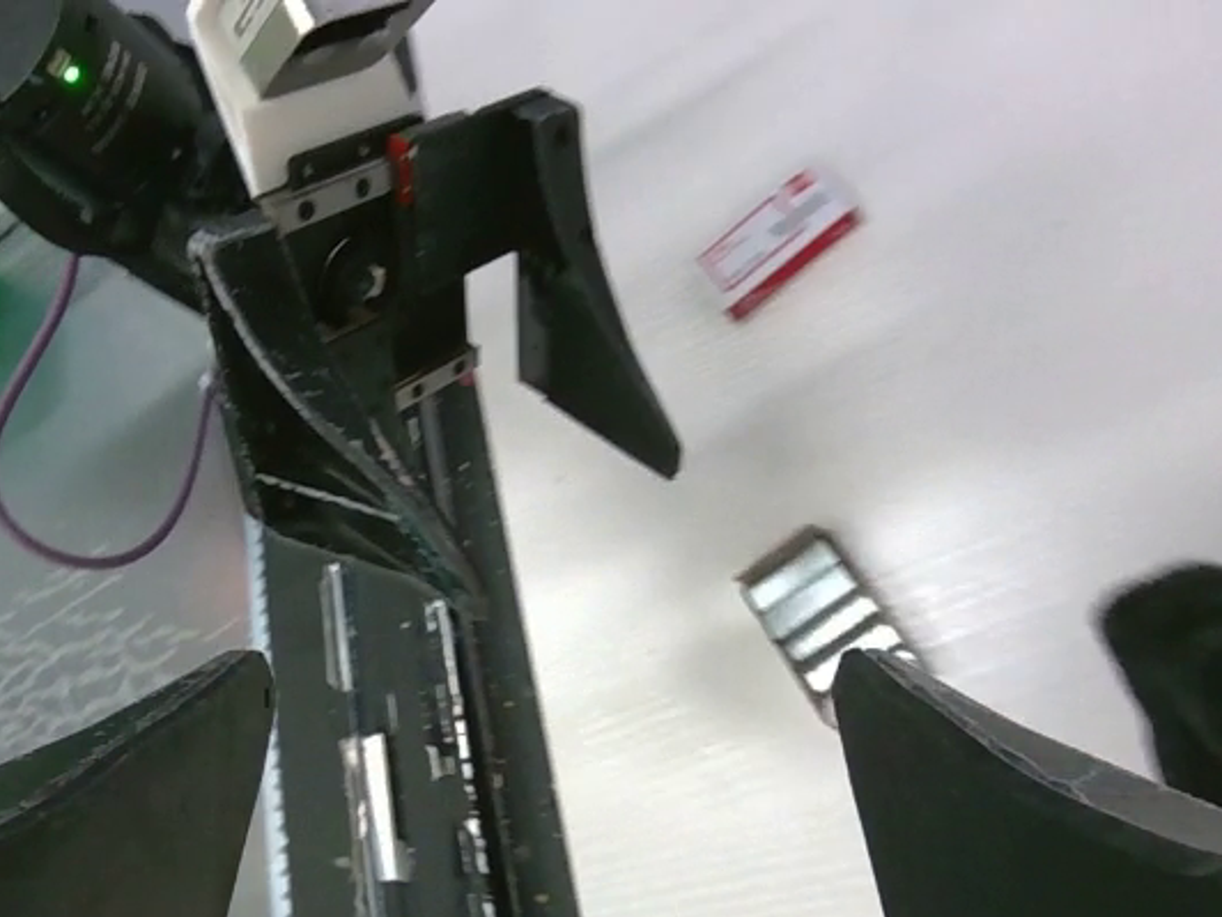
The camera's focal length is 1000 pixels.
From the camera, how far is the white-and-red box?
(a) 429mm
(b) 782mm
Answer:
a
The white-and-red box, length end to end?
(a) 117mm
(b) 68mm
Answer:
b
